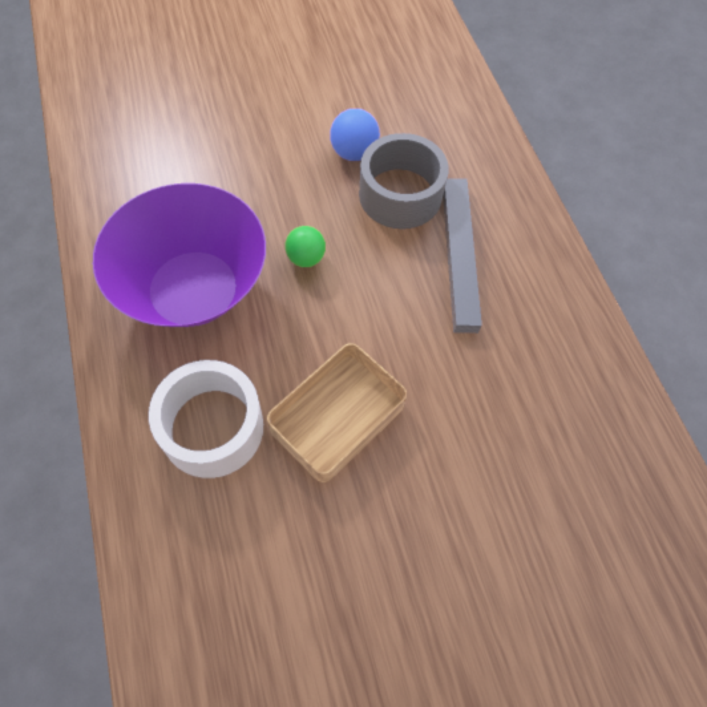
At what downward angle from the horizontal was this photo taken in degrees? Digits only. 64
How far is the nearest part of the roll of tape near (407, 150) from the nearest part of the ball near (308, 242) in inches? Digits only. 2.7
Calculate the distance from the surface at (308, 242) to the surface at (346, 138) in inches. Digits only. 5.6
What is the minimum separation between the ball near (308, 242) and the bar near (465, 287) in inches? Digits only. 5.2
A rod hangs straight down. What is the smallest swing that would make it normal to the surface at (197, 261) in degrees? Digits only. 0
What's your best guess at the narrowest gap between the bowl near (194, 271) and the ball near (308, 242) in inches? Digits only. 1.5
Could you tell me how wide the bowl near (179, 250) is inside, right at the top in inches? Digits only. 6.4
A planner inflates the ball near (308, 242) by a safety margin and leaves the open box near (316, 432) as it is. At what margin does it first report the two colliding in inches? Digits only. 4.1
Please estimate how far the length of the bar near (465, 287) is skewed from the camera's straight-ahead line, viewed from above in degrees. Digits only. 5
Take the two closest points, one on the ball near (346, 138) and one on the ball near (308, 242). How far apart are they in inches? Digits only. 4.3
